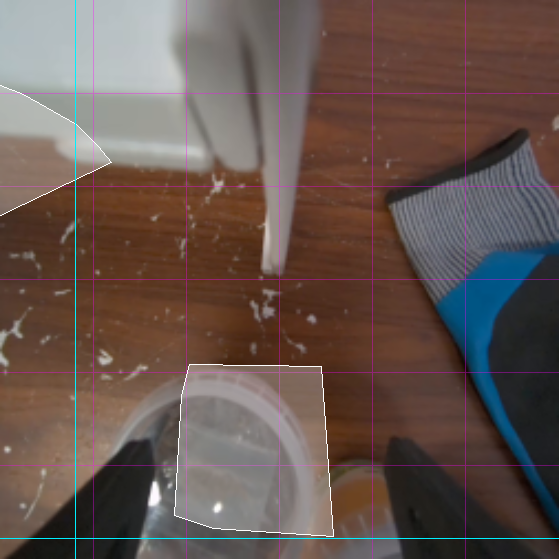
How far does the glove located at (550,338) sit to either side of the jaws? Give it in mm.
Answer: right by 135 mm
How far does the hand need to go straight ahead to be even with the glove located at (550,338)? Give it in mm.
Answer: 63 mm
